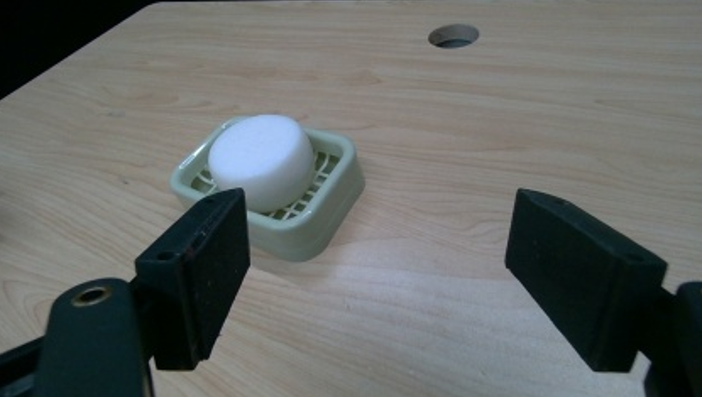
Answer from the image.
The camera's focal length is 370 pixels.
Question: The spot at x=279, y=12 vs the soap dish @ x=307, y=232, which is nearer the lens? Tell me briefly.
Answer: The nearer one is the soap dish @ x=307, y=232.

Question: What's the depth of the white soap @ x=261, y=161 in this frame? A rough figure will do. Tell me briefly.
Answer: Looks like 22cm.

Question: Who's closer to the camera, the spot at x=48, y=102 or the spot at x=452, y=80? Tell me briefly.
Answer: It looks like the spot at x=452, y=80 is nearer.

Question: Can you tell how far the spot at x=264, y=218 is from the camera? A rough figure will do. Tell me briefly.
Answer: 21cm, roughly.

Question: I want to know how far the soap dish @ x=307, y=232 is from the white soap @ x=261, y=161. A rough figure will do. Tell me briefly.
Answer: 5cm or so.

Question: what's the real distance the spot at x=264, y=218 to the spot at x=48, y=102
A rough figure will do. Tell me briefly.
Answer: About 42cm, straight-line.

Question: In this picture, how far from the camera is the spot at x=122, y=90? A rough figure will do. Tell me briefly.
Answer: The spot at x=122, y=90 sits about 43cm away.

